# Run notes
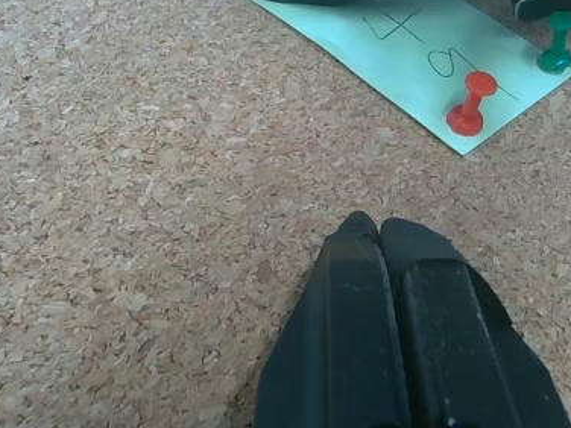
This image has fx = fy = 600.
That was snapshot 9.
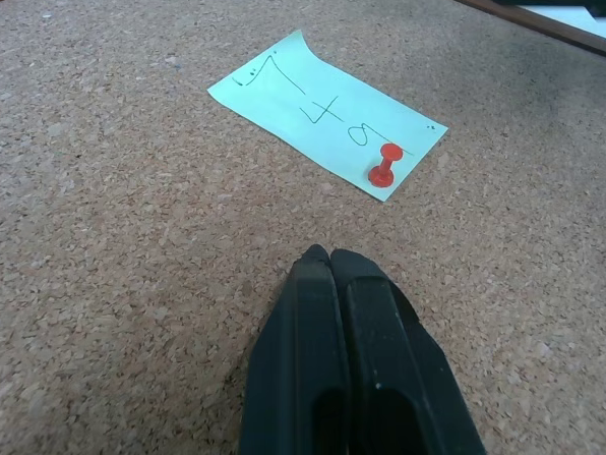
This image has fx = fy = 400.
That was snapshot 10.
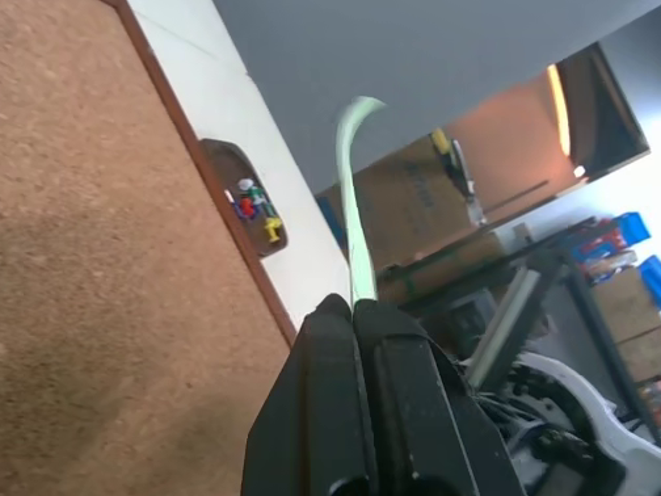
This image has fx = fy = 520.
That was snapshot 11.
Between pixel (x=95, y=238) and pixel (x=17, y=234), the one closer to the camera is pixel (x=17, y=234).
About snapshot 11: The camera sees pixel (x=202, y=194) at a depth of 12 inches.
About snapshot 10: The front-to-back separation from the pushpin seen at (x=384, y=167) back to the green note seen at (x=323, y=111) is 1 inch.
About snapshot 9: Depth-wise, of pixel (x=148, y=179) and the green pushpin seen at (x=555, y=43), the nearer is pixel (x=148, y=179).
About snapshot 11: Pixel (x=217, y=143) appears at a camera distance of 14 inches.
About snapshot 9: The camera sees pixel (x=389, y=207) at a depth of 4 inches.
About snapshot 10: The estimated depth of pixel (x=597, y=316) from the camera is 4 inches.
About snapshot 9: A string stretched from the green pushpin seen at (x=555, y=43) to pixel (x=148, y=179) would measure 4 inches.
